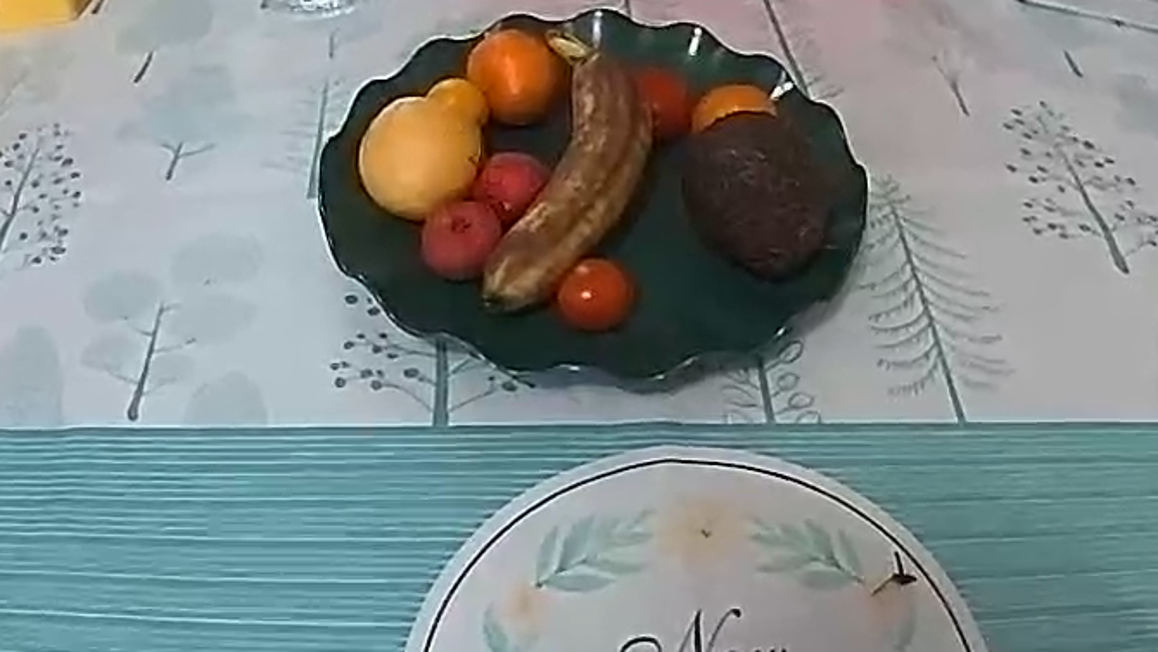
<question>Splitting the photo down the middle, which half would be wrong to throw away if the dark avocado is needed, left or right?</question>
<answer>right</answer>
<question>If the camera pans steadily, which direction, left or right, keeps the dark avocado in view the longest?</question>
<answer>right</answer>
